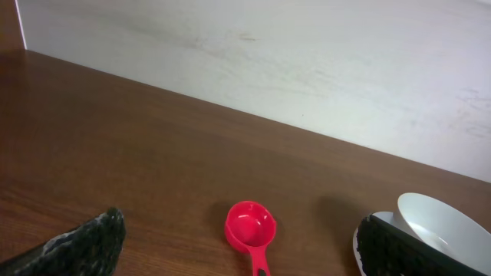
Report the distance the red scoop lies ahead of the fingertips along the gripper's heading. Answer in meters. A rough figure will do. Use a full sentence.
The forward distance from the fingertips along the gripper's pointing direction to the red scoop is 0.16 m.
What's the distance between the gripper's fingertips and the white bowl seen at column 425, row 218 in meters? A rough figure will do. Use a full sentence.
The Euclidean distance from the gripper fingertips to the white bowl seen at column 425, row 218 is 0.35 m.
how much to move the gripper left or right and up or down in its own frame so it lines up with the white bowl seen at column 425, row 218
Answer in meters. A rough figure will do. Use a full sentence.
The alignment correction needed for the white bowl seen at column 425, row 218 in gripper coordinates is 0.24 m to the right and 0.17 m down.
